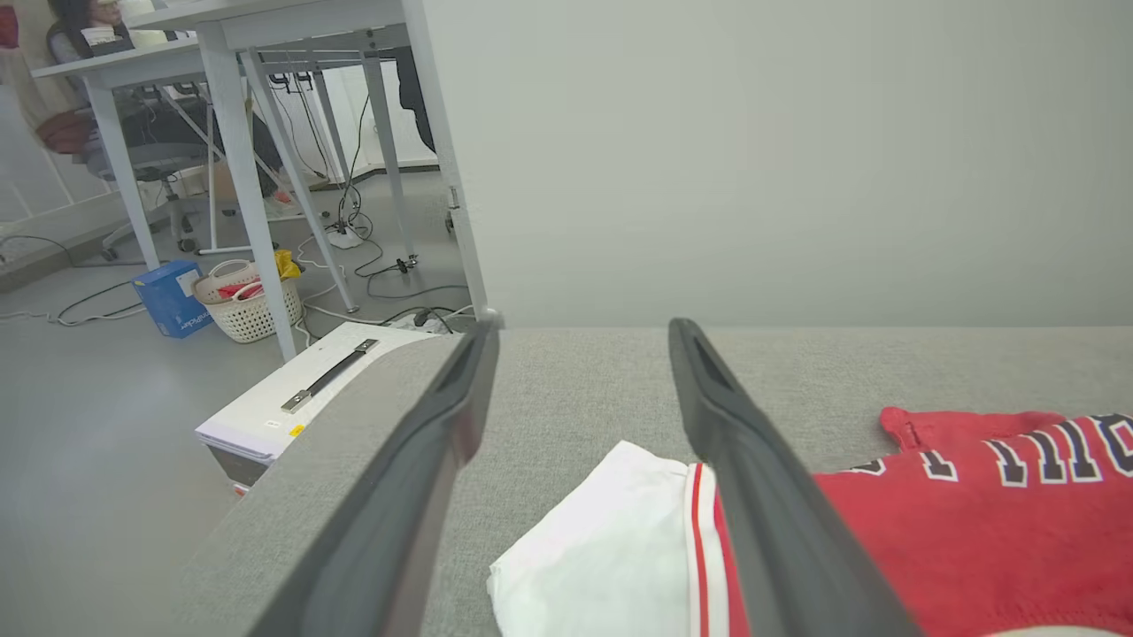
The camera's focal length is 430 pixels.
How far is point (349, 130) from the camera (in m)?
2.78
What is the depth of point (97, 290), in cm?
179.3
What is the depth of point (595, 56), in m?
0.52
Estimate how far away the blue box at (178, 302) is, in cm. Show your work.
Actual size ≈ 21.9 cm
Edge pixels: (161, 267), (193, 331)
Apparent size = √((193 - 161)² + (331 - 267)²) = 72 px
Distance from the camera = focal length × actual size / apparent size = 430 × 21.9 / 72 = 130.8 cm
